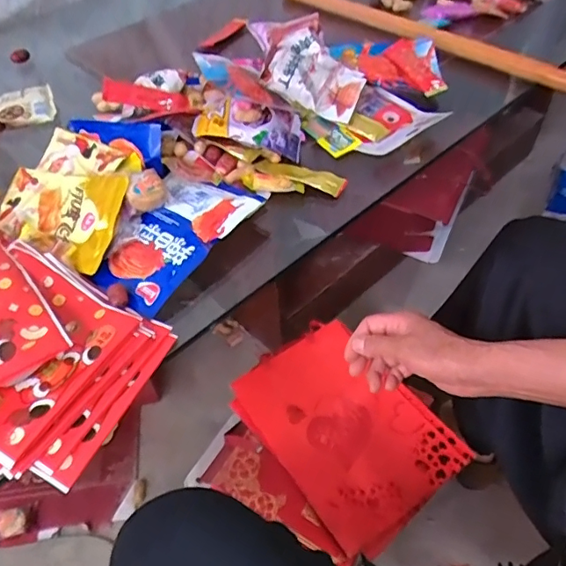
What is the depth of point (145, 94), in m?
0.60
